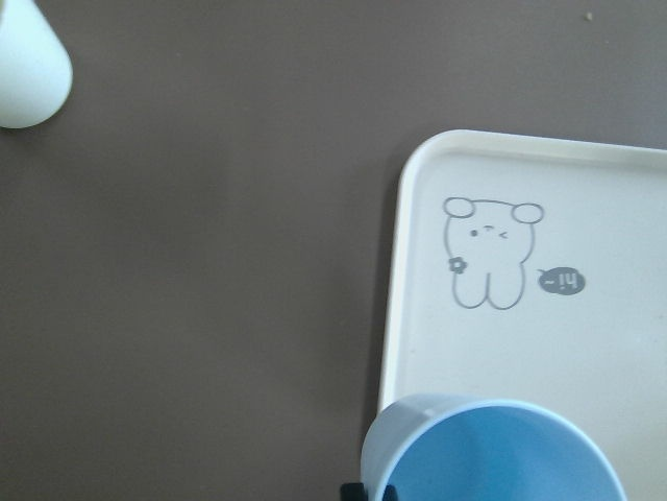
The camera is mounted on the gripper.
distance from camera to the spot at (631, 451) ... 0.282 m.
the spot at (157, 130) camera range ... 0.274 m.
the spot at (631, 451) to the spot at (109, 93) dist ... 0.364 m.
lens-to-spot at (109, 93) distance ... 0.273 m.
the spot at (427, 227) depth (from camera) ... 0.281 m.
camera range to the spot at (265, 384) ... 0.269 m.
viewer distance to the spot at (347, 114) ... 0.283 m.
